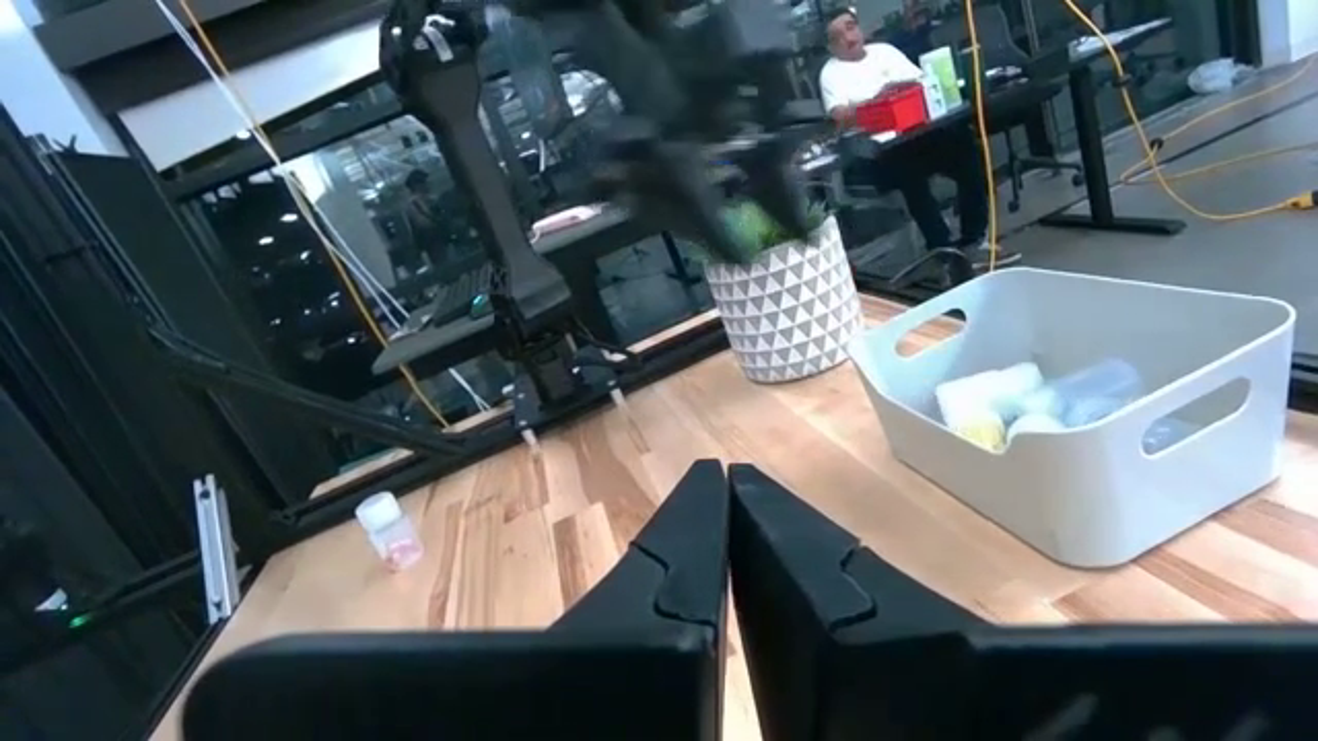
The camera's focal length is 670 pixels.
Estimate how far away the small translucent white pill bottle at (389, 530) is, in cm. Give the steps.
Physical span ≈ 7.1 cm
Edge pixels: (369, 499), (411, 565)
Apparent span = sqrt((411 - 369)^2 + (565 - 499)^2) = 78 px
Distance from the camera = focal length * physical span / apparent span = 670 * 7.1 / 78 = 61.0 cm
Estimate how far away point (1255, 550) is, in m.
0.280
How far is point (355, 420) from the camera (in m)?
0.761
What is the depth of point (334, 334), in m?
3.465
